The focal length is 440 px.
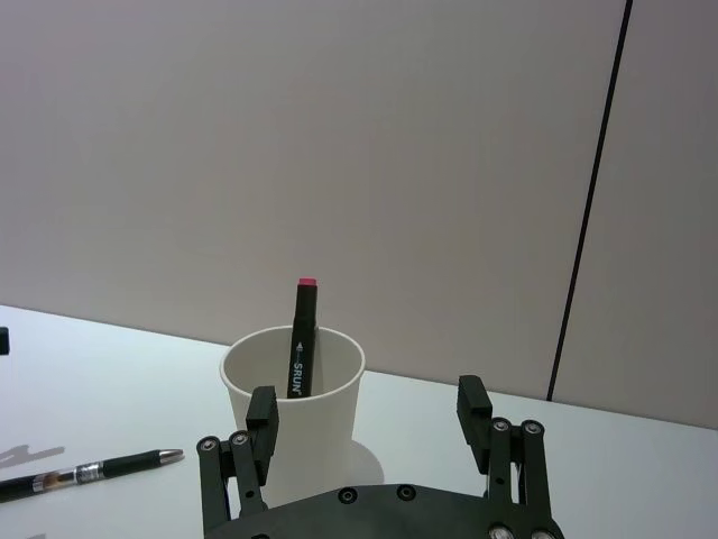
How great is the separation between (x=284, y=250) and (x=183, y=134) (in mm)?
148

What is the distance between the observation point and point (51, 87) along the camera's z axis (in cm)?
44.5

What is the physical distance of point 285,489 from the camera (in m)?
0.264

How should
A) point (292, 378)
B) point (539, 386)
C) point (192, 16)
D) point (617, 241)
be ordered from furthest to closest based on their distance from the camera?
point (539, 386)
point (192, 16)
point (617, 241)
point (292, 378)

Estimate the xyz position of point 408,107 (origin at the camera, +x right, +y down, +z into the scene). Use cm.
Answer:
(4.3, -13.2, 35.7)

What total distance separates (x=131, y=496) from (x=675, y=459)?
41.2 cm

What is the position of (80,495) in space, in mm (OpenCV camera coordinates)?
(-197, 162, 313)

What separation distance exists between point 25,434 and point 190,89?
0.333 meters

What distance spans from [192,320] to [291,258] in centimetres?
15.5

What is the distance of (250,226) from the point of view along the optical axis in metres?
0.441

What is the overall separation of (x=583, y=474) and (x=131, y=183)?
0.496 meters

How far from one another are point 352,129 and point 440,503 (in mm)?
325

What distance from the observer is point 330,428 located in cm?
25.2

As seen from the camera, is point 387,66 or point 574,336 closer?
point 387,66

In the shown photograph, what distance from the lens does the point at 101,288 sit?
1.730ft

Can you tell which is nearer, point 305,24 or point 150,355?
point 305,24

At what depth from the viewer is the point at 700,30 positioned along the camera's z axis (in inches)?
11.25

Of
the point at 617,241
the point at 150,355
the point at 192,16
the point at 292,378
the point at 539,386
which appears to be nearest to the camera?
the point at 292,378

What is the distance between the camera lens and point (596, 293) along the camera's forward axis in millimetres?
369

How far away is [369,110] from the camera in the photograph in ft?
1.205

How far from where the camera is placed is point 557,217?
0.355 meters

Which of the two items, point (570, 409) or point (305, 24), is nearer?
point (305, 24)

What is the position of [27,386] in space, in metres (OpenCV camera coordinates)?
(-0.322, 0.115, 0.429)
